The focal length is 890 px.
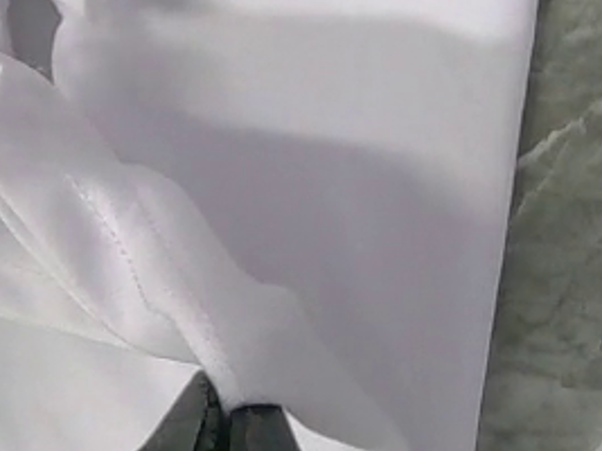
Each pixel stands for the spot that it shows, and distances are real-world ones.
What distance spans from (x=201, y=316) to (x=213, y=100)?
0.272ft

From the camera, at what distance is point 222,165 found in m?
0.220

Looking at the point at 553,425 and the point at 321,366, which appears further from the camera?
the point at 553,425

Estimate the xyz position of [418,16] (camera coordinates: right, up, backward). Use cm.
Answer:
(2.5, 4.5, -19.6)

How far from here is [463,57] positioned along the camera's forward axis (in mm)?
195

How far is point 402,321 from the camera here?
21.7 cm

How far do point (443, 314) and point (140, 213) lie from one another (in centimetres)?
8.6

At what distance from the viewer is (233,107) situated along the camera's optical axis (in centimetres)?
21.5

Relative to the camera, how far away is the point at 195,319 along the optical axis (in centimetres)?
14.8

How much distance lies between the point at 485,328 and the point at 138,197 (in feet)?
0.308

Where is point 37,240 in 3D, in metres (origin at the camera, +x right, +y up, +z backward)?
(-0.051, -0.003, -0.170)

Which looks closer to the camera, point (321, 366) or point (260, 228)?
point (321, 366)

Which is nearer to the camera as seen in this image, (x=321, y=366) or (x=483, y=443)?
(x=321, y=366)

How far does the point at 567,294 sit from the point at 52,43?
0.451 feet

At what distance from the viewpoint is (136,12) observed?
0.214 metres

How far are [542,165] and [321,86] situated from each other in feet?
0.173

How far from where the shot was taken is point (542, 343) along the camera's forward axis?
212 mm

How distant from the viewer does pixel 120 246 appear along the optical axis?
0.161 meters

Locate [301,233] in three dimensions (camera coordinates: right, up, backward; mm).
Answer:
(0, -2, -219)

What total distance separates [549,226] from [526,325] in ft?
0.083

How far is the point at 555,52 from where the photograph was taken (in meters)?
0.192
